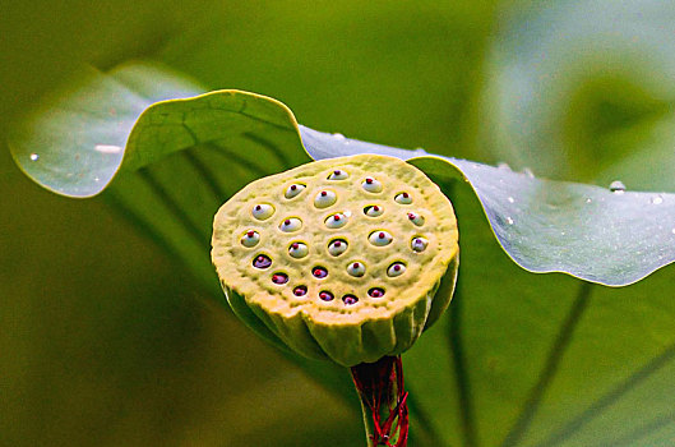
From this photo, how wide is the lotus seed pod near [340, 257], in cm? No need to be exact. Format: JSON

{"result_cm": 10}

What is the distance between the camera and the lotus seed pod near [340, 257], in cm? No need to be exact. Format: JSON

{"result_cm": 44}

